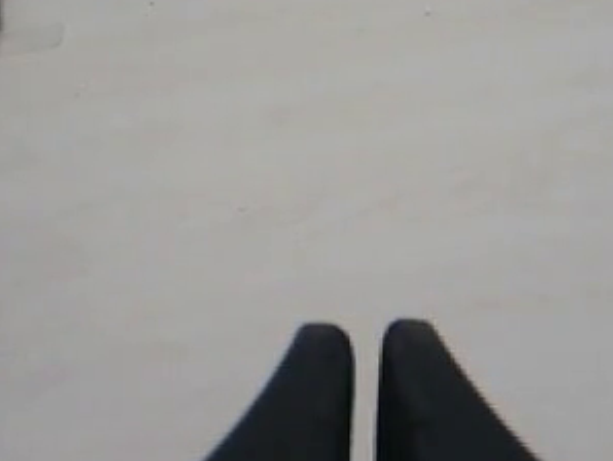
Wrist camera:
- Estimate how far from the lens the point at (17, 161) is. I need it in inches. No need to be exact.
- 21 in
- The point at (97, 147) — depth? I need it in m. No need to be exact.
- 0.52 m
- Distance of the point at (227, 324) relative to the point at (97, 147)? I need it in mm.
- 162 mm
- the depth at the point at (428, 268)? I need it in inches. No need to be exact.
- 16 in
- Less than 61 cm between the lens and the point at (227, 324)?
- yes
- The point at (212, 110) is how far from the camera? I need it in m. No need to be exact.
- 0.53 m
